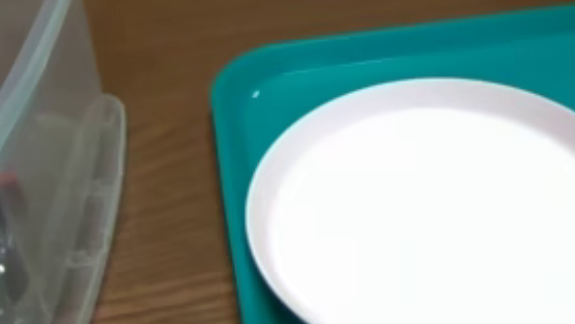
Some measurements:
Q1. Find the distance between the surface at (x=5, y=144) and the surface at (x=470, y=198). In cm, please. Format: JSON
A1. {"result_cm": 19.9}

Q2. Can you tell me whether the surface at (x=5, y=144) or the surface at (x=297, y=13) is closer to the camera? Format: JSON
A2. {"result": "surface at (x=5, y=144)"}

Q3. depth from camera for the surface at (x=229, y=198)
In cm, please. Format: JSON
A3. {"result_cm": 32.6}

